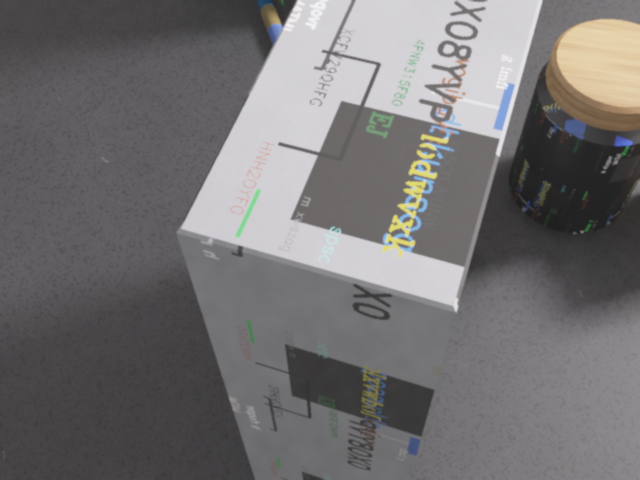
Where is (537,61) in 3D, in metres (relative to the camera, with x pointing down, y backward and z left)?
(-0.108, -0.476, -0.132)

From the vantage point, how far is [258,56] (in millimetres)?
482

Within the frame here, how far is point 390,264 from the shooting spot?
6.00 inches

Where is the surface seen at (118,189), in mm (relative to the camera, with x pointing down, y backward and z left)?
(-28, -430, 110)

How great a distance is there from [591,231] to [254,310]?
0.898 ft

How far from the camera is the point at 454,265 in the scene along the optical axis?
15.2cm

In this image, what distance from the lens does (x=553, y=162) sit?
1.205 feet

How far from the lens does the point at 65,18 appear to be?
504 millimetres

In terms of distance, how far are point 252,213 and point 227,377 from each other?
0.076 metres

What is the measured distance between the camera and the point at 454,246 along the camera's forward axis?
0.154 metres

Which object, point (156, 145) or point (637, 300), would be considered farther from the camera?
point (156, 145)

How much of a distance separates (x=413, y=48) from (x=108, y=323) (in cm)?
25.4

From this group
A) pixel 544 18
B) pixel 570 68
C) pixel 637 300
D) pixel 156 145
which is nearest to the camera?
pixel 570 68

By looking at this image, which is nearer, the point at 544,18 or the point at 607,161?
the point at 607,161

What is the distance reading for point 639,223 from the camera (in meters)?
0.412

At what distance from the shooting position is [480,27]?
18.7 centimetres

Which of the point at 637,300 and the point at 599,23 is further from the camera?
the point at 637,300

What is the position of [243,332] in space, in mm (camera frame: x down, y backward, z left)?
(22, -190, 18)

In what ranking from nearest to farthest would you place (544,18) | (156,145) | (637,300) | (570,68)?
1. (570,68)
2. (637,300)
3. (156,145)
4. (544,18)

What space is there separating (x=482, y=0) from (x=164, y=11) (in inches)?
13.96

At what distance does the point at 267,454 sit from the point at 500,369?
0.142 metres

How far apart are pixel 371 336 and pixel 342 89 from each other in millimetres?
56

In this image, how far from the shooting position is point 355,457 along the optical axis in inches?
9.55
